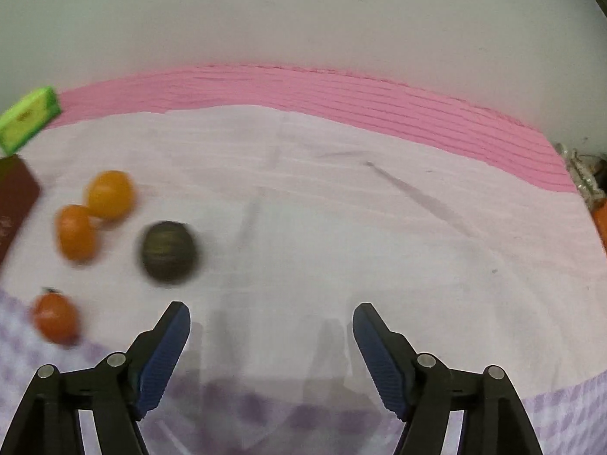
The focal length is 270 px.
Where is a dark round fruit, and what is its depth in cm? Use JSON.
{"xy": [168, 252], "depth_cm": 13.7}
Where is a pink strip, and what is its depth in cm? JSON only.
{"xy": [356, 93], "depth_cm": 28.6}
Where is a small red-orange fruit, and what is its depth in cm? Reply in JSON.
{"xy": [55, 316], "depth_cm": 10.9}
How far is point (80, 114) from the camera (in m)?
0.304
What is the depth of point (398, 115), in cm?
26.2
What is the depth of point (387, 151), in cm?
21.7
